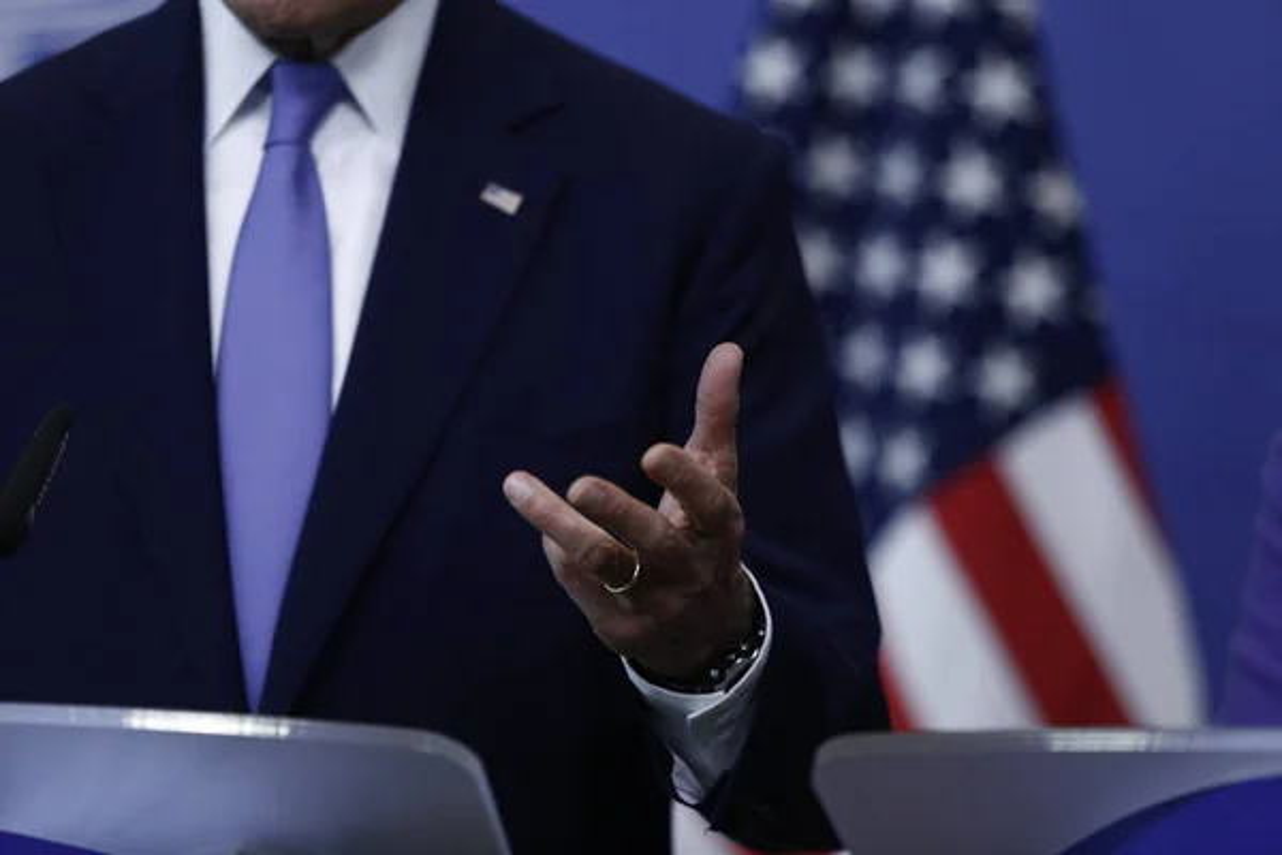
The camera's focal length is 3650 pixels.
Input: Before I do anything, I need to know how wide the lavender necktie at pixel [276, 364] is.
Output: 0.07 metres
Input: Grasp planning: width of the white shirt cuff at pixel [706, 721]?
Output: 0.09 metres
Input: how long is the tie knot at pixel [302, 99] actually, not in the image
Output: 0.06 metres
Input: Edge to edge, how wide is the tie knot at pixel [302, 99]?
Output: 0.04 metres
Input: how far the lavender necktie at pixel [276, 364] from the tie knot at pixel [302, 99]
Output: 0.19 metres
